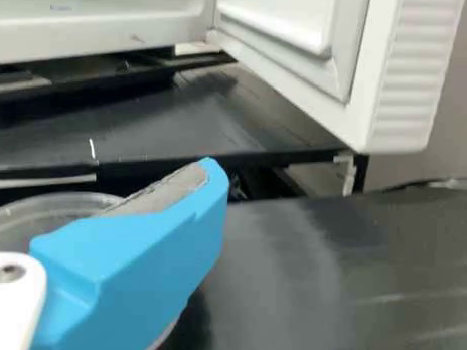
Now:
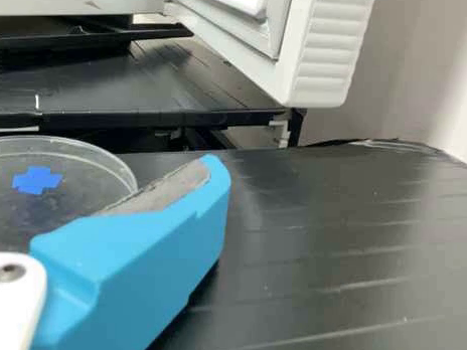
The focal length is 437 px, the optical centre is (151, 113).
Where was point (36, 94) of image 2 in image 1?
[90, 139]
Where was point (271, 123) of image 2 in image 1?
[335, 159]
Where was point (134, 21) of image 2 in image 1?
[177, 51]
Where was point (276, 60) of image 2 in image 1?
[346, 103]
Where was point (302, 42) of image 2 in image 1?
[378, 85]
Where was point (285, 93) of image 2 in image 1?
[360, 138]
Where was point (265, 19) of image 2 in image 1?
[330, 58]
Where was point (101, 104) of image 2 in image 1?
[155, 147]
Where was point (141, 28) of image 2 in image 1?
[185, 59]
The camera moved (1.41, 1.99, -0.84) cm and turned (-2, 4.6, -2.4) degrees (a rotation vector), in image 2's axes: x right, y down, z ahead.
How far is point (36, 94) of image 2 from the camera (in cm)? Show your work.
Match in image 1: (90, 139)
Lens distortion: small
Corrected for the turn = (90, 139) rotated by (2, -4.6, 2.4) degrees = (53, 121)
Shift in y = 121 - 94 = 27 px
Pixels from centre = 121 - 113 = 8 px
Depth = (focal length * move down - pixels from centre * move ahead) / shift = (437 * 1.99 - 8 * (-0.84)) / 27 = (869.63 - (-6.72)) / 27 = 876.35 / 27 = 32.5 cm
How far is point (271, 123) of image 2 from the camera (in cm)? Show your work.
Match in image 1: (335, 159)
Lens distortion: small
Corrected for the turn = (335, 159) rotated by (2, -4.6, 2.4) degrees = (293, 149)
Shift in y = 149 - 123 = 26 px
Pixels from centre = 149 - 113 = 36 px
Depth = (focal length * move down - pixels from centre * move ahead) / shift = (437 * 1.99 - 36 * (-0.84)) / 26 = (869.63 - (-30.24)) / 26 = 899.87 / 26 = 34.6 cm
